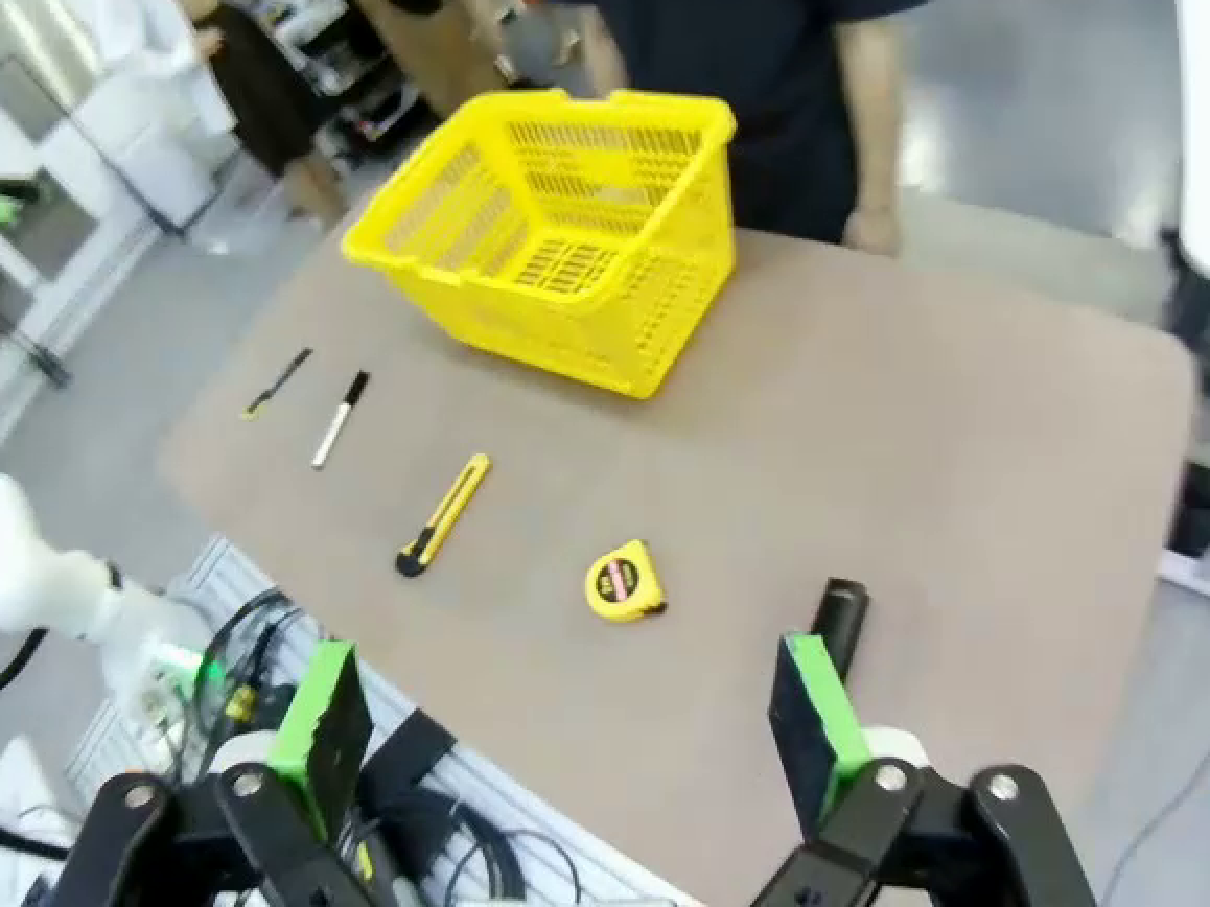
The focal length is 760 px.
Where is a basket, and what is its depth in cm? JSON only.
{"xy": [556, 226], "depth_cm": 90.6}
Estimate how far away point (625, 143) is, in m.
0.74
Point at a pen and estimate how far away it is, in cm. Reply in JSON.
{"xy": [362, 379], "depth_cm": 92.9}
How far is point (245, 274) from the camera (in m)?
3.08
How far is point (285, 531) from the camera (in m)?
0.84
